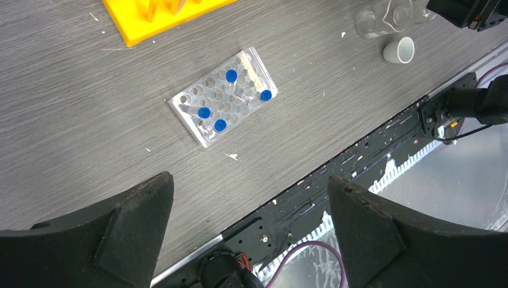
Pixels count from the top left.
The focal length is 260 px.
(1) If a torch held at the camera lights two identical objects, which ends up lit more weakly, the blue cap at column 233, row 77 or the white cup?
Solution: the white cup
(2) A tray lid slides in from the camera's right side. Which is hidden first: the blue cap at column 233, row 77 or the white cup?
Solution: the white cup
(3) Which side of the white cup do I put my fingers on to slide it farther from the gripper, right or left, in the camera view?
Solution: left
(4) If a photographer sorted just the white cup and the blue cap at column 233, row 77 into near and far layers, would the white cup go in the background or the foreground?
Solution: the background
